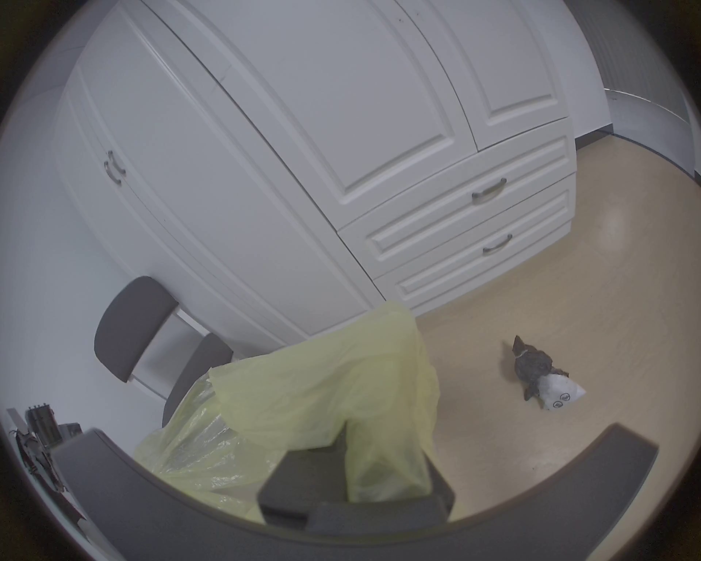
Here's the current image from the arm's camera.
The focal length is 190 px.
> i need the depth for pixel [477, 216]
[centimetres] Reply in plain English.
Pixel [477, 216] sits 43.2 cm from the camera.
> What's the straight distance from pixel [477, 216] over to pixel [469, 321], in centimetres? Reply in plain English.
Measured in 3D, the distance from pixel [477, 216] to pixel [469, 321] is 33.6 cm.
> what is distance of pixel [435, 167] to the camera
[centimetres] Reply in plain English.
The estimated depth of pixel [435, 167] from the camera is 36.4 cm.
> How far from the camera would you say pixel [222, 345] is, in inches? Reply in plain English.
The distance between the lens and pixel [222, 345] is 16.9 in.
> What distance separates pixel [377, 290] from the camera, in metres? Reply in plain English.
Pixel [377, 290] is at a depth of 0.586 m.
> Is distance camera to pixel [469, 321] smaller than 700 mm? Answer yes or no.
Yes
